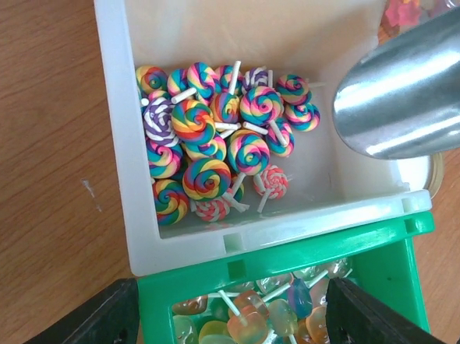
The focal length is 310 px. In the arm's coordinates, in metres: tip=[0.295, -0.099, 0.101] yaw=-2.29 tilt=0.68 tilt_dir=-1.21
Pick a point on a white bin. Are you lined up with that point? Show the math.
White bin: at (313, 39)
Spot straight below the gripper: (218, 289)
Error right in the picture: about 0.072 m
Error up in the picture: about 0.140 m
Picture right, in the arm's axes = (cos(yaw), sin(yaw)) = (cos(-2.29), sin(-2.29)) = (-0.659, -0.752)
Picture up, in the arm's axes = (-sin(yaw), cos(yaw)) = (0.752, -0.659)
Move = error right * picture right + error up * picture up = 0.072 * (-0.659, -0.752) + 0.140 * (0.752, -0.659) = (0.058, -0.146) m
Goal = tip + move = (0.295, -0.099) + (0.058, -0.146) = (0.353, -0.245) m
Distance to move = sqrt(0.058^2 + (-0.146)^2) = 0.157 m
Lined up (within 0.02 m)? 0.157 >= 0.02, so no
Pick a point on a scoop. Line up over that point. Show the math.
Scoop: at (408, 101)
Spot straight below the gripper: (218, 289)
Error right in the picture: about 0.085 m
Error up in the picture: about 0.079 m
Picture right, in the arm's axes = (cos(yaw), sin(yaw)) = (cos(-2.29), sin(-2.29)) = (-0.659, -0.752)
Picture up, in the arm's axes = (-sin(yaw), cos(yaw)) = (0.752, -0.659)
Move = error right * picture right + error up * picture up = 0.085 * (-0.659, -0.752) + 0.079 * (0.752, -0.659) = (0.003, -0.116) m
Goal = tip + move = (0.295, -0.099) + (0.003, -0.116) = (0.298, -0.215) m
Distance to move = sqrt(0.003^2 + (-0.116)^2) = 0.116 m
Lined up to begin with (within 0.02 m)? 0.116 >= 0.02, so no
